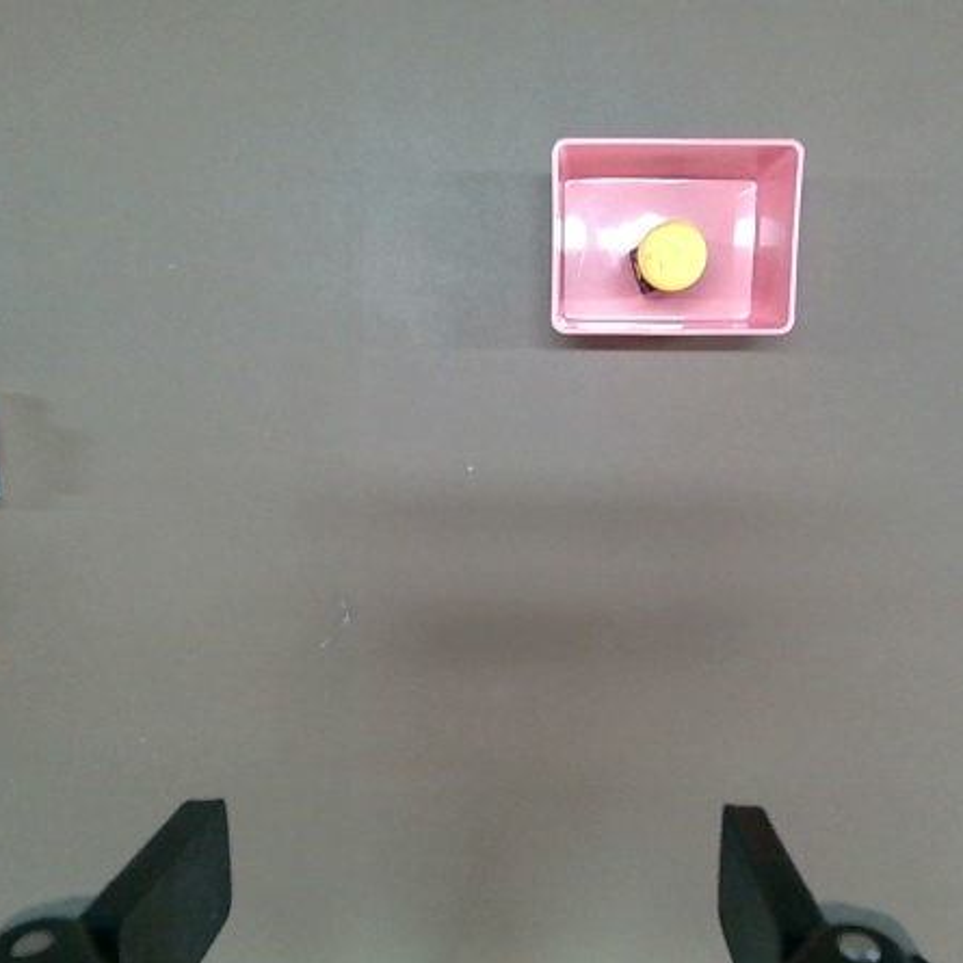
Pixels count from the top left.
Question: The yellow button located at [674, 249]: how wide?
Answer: Approximately 3.9 centimeters

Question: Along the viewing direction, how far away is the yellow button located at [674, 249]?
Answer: Approximately 47.1 centimeters

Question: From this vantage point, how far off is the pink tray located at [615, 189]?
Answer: Approximately 54.0 centimeters

